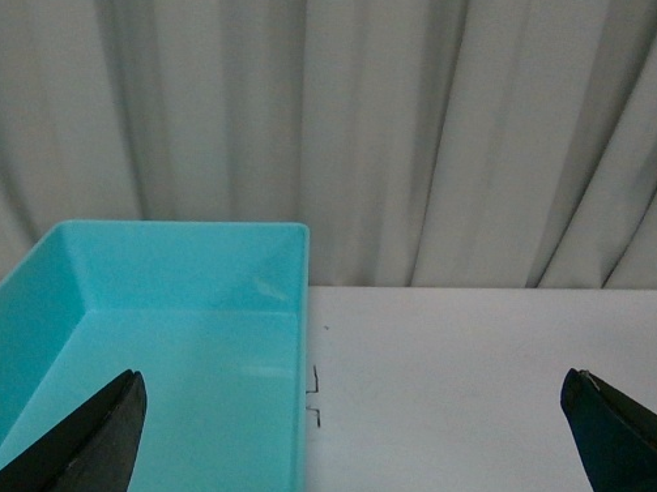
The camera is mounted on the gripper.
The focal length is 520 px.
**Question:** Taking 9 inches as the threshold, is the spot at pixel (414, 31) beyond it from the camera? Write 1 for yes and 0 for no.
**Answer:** 1

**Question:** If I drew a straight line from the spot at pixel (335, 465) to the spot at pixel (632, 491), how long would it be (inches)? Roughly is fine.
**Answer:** 13

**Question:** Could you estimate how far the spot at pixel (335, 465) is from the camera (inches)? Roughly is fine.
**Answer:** 15

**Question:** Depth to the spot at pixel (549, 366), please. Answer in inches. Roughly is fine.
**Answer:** 20

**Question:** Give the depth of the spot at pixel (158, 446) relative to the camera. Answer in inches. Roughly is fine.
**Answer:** 15

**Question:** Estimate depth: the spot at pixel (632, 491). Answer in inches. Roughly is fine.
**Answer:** 3

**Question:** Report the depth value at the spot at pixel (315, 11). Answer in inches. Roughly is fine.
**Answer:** 17

